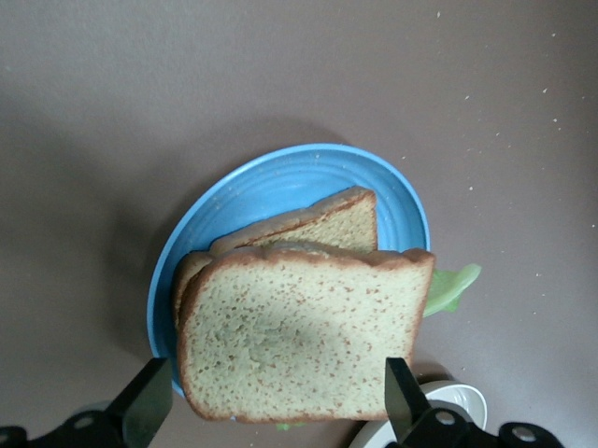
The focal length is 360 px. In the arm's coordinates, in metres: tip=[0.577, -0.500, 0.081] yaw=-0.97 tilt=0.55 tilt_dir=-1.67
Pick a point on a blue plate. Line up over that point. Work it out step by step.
Blue plate: pixel (287, 179)
Going straight down, the gripper lands at: (252, 315)
Error right in the picture ≈ 0.041 m
Error up in the picture ≈ 0.059 m
Picture right, in the arm's axes = (cos(yaw), sin(yaw)) = (cos(-0.97), sin(-0.97)) = (0.565, -0.825)
Picture up, in the arm's axes = (-sin(yaw), cos(yaw)) = (0.825, 0.565)
Move = error right × picture right + error up × picture up = 0.041 × (0.565, -0.825) + 0.059 × (0.825, 0.565) = (0.072, 0.000) m
New position = tip + move = (0.577, -0.500) + (0.072, 0.000) = (0.649, -0.500) m
Distance to move = √(0.072² + 0.000²) = 0.072 m
Lined up to begin with (within 0.02 m)? 0.072 ≥ 0.02, so no
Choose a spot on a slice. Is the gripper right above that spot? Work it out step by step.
Slice: pixel (291, 326)
Going straight down, the gripper lands at: (252, 315)
Error right in the picture ≈ 0.021 m
Error up in the picture ≈ -0.011 m
Picture right, in the arm's axes = (cos(yaw), sin(yaw)) = (cos(-0.97), sin(-0.97)) = (0.565, -0.825)
Picture up, in the arm's axes = (-sin(yaw), cos(yaw)) = (0.825, 0.565)
Move = error right × picture right + error up × picture up = 0.021 × (0.565, -0.825) + (-0.011) × (0.825, 0.565) = (0.003, -0.024) m
New position = tip + move = (0.577, -0.500) + (0.003, -0.024) = (0.580, -0.524) m
Distance to move = √(0.003² + (-0.024)²) = 0.024 m
Lined up (within 0.02 m)? 0.024 ≥ 0.02, so no
